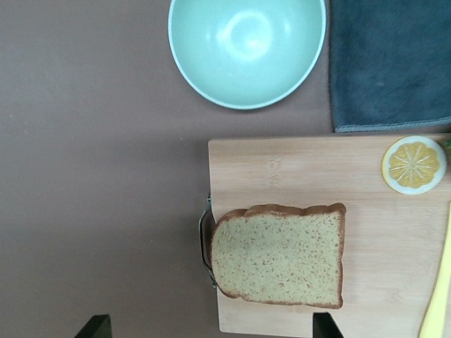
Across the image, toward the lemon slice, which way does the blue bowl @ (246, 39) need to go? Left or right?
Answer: right
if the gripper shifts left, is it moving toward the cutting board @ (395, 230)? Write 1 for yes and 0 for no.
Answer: 0
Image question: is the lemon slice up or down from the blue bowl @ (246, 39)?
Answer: down
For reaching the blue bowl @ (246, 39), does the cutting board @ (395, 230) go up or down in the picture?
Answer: up
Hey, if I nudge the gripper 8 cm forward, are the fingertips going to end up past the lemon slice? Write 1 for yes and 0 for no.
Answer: 0
